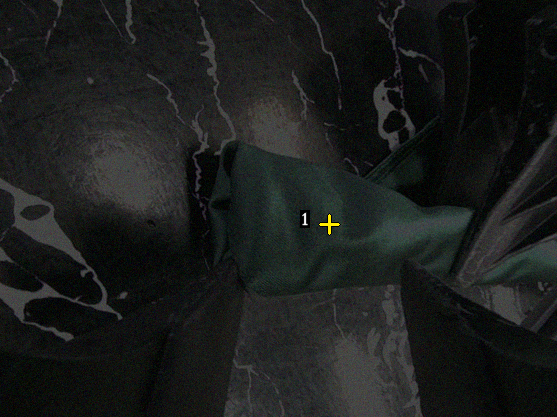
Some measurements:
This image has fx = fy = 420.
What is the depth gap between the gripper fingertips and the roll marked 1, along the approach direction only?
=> That'd be 1.1cm.
